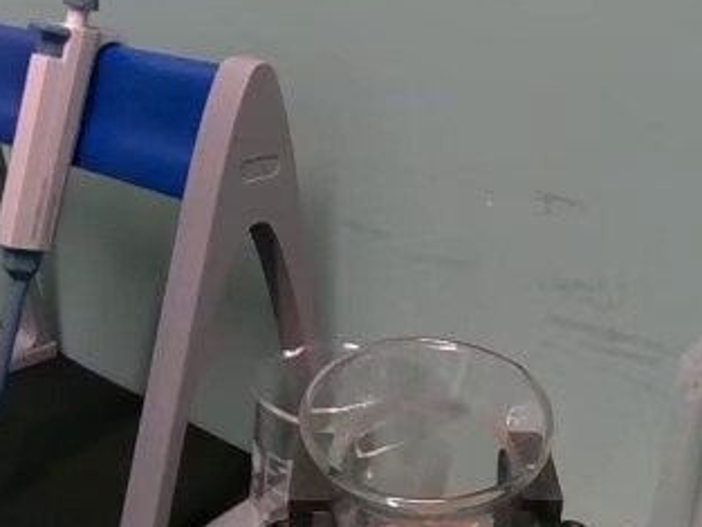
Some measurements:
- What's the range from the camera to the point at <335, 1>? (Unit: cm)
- 48.3 cm
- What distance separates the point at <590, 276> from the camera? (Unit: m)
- 0.426 m
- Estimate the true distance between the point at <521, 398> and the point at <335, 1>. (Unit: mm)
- 365 mm
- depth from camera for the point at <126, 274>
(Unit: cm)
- 65.9 cm
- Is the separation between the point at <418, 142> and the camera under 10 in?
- No
